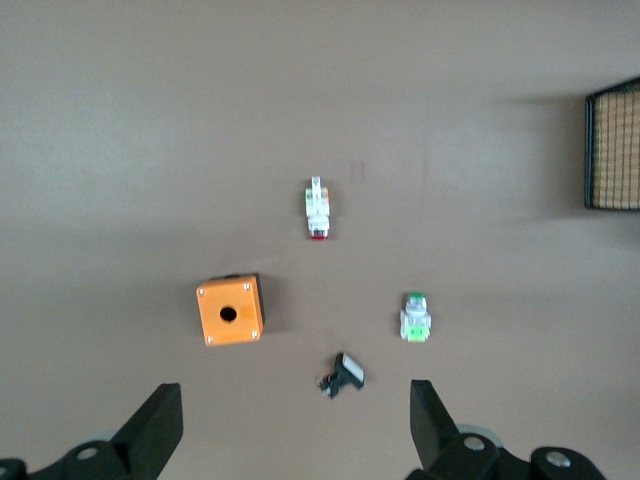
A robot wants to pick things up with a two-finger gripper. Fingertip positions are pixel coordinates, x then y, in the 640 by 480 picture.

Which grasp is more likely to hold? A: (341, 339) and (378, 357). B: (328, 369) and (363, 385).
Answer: B

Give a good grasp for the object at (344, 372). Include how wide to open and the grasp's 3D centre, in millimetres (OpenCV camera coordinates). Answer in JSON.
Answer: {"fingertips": [[323, 360], [370, 383]], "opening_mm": 79, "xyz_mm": [35, 187, 567]}

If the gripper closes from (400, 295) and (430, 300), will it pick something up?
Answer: Yes

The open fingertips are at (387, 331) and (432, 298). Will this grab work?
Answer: Yes

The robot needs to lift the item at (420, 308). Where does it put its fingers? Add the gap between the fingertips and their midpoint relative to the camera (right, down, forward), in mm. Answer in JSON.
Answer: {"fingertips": [[393, 314], [433, 314]], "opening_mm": 59, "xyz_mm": [130, 101, 558]}

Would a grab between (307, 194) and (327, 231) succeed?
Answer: No

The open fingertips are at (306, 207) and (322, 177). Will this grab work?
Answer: No

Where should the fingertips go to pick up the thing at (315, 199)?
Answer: [[299, 208], [335, 208]]

